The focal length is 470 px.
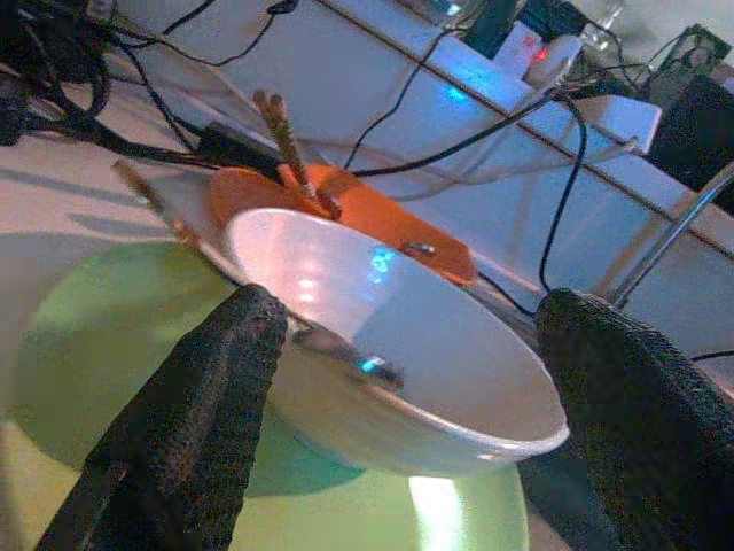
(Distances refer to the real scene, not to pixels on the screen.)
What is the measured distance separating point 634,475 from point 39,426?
0.15 m

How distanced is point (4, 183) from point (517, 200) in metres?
0.49

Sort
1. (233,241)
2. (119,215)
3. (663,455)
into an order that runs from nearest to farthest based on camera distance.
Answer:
1. (663,455)
2. (233,241)
3. (119,215)

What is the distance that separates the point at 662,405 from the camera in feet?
0.21

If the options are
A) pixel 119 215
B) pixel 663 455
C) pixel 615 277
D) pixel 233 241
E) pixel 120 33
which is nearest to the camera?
pixel 663 455

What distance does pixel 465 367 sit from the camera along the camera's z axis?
241 mm

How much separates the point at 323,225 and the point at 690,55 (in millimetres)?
740

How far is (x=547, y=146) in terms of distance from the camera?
53.2 cm

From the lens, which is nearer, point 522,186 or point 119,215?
point 119,215

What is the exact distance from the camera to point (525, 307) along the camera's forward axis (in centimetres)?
60.1

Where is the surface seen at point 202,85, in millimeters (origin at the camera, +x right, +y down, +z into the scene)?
(-186, -215, 514)

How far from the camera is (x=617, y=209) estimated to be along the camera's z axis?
1.845 feet

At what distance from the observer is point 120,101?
0.48m

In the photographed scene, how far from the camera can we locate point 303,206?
1.060ft

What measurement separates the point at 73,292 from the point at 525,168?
19.18 inches

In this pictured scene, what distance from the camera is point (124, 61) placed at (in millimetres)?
493

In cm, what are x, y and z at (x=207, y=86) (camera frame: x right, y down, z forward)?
(-18.1, -21.4, 51.4)

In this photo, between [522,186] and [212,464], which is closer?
[212,464]

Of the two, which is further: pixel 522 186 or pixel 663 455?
pixel 522 186

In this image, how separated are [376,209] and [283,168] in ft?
0.49

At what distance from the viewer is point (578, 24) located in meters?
0.54

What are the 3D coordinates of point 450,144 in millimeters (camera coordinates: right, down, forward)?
(92, -153, 528)

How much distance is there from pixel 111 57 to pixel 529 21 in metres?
0.47
